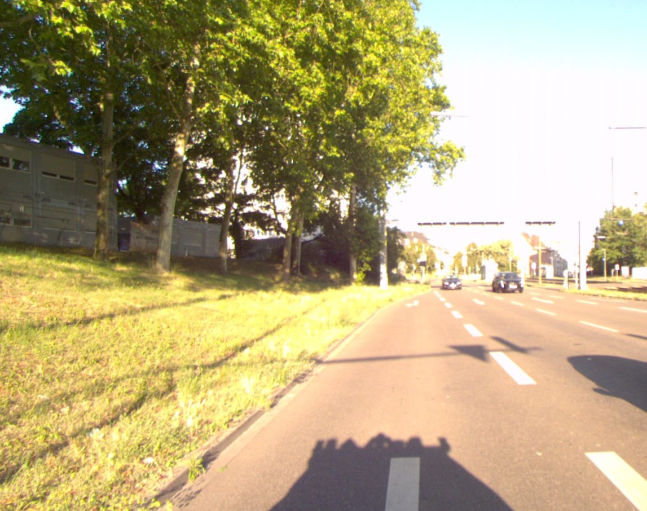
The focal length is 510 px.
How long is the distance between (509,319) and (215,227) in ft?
99.1

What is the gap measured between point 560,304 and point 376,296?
12923 millimetres

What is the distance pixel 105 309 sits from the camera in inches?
512

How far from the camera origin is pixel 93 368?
27.3 ft

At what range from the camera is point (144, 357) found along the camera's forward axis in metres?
9.55

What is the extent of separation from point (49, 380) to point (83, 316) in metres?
4.74

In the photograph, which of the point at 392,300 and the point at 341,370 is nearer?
the point at 341,370

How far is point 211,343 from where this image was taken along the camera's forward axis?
11269mm

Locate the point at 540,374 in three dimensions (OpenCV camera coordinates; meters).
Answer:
(3.64, 1.98, 7.95)

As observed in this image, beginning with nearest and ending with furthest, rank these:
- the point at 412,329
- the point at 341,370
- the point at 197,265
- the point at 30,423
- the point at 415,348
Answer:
the point at 30,423 → the point at 341,370 → the point at 415,348 → the point at 412,329 → the point at 197,265

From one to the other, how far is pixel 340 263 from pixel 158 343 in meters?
48.6

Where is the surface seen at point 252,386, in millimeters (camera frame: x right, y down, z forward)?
(-903, 1854, 7439)

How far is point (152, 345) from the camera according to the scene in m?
10.4

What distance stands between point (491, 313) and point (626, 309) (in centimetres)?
580

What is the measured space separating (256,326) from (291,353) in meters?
3.82

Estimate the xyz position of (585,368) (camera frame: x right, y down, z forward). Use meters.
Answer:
(4.61, 1.96, 8.20)

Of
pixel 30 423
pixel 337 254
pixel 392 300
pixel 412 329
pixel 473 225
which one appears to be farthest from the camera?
pixel 337 254

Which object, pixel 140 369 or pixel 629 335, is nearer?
pixel 140 369

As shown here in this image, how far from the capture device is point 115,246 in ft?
115

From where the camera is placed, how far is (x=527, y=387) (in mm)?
7060

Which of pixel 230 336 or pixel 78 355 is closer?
pixel 78 355

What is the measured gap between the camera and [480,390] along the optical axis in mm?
7110

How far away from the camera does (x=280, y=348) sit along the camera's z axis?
12.1 meters
